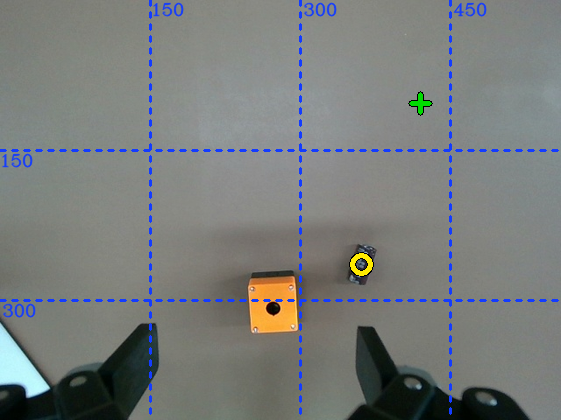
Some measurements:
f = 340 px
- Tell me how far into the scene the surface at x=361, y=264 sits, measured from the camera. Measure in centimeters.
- About 54.0 centimeters.
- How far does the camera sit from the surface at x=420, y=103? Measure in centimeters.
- About 53.0 centimeters from the camera.
